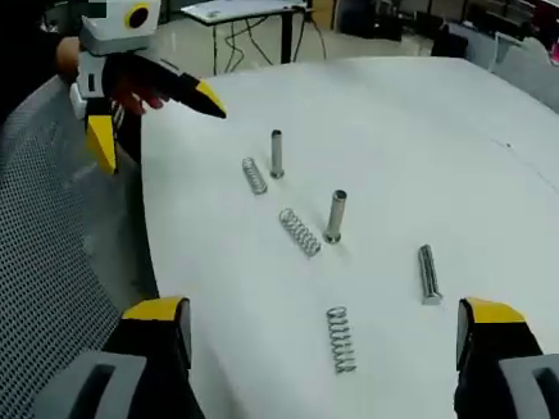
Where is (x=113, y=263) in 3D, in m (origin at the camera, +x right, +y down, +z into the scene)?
(-0.162, 0.055, 0.225)

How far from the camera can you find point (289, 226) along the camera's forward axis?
264 mm

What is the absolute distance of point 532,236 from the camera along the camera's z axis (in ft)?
0.735

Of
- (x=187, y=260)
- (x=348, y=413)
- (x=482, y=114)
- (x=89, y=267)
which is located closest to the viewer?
(x=348, y=413)

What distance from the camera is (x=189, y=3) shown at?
11.170ft

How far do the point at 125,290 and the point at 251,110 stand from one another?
33.8 centimetres

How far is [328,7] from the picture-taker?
3.532 metres

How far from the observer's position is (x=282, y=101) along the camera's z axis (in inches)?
17.84

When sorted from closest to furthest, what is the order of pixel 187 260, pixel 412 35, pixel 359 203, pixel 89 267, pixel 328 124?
1. pixel 89 267
2. pixel 187 260
3. pixel 359 203
4. pixel 328 124
5. pixel 412 35

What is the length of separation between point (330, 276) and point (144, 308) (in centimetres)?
16.2

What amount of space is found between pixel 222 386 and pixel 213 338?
39 millimetres

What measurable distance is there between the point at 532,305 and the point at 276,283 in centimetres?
25.6

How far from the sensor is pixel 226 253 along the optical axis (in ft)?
0.807

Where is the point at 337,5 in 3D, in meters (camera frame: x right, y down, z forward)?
(0.857, -3.317, 3.449)

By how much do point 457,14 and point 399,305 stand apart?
486.5 cm

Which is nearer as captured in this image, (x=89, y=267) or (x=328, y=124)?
(x=89, y=267)

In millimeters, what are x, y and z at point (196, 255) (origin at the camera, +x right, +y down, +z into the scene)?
(-78, 44, 245)

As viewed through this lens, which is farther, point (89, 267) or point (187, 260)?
point (187, 260)

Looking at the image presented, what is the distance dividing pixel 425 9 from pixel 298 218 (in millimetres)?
4885

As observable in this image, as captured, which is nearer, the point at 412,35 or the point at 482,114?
the point at 482,114

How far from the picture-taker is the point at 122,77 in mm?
242

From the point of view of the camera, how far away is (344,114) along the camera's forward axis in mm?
418

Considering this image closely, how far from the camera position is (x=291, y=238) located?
0.832ft
